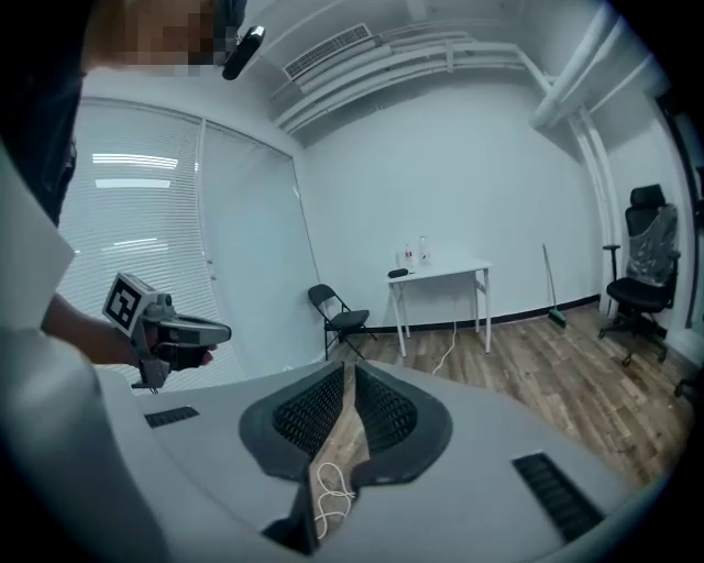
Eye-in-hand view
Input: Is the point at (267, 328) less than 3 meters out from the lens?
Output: yes
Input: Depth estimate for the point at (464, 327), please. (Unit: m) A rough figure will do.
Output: 1.6 meters
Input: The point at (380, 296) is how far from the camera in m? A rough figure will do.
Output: 1.9 meters
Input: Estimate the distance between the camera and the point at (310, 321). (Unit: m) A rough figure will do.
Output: 1.7 meters
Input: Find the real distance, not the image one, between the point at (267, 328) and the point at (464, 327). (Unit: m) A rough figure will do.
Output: 2.0 meters
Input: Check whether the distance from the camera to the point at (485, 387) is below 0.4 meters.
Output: no
